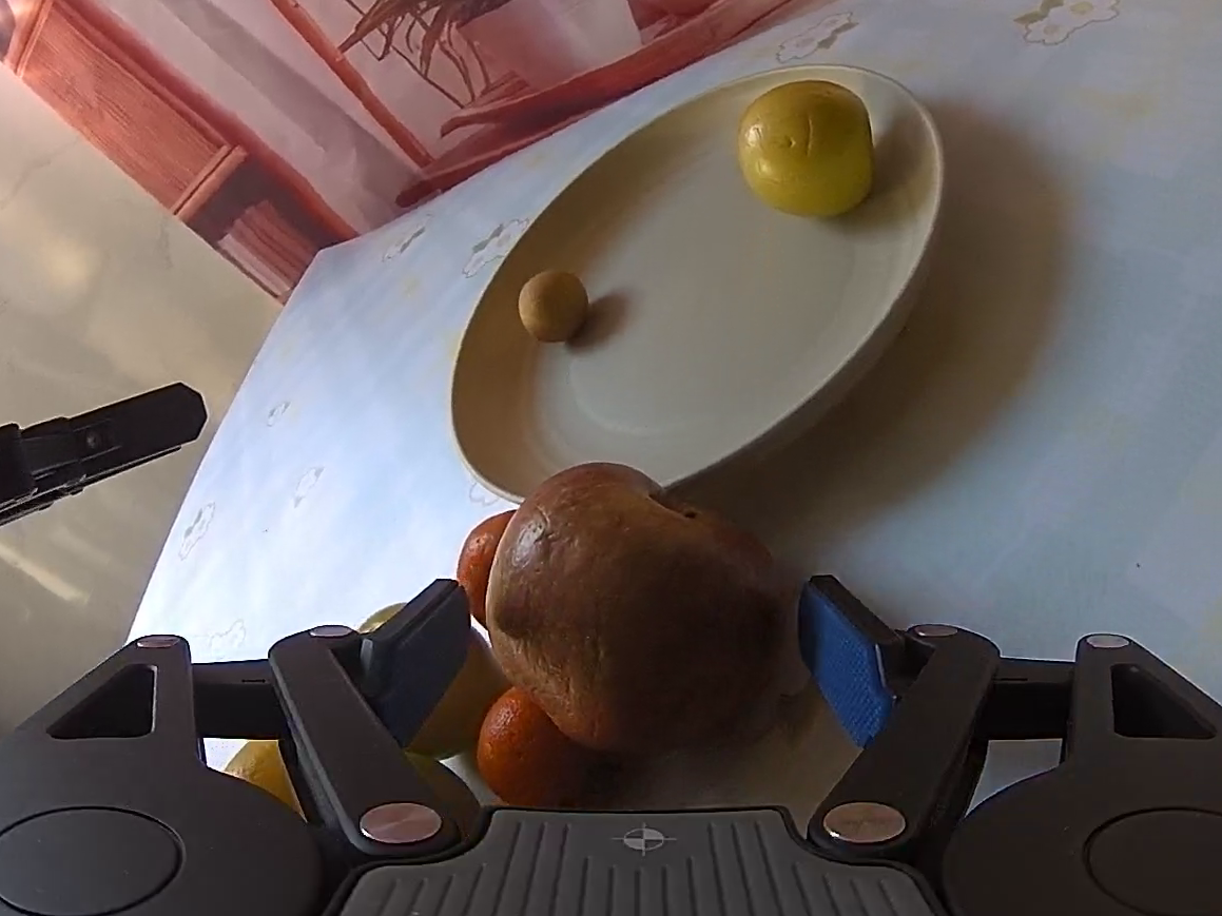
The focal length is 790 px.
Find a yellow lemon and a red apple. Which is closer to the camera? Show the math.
Yellow lemon: at (808, 154), depth ≈ 23.2 cm
Red apple: at (638, 616), depth ≈ 13.0 cm
Comparison: 13.0 < 23.2
Answer: red apple
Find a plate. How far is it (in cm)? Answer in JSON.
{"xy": [737, 315], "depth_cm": 25.9}
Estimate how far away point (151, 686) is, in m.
0.076
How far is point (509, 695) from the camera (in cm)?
17.0
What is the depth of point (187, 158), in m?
0.689
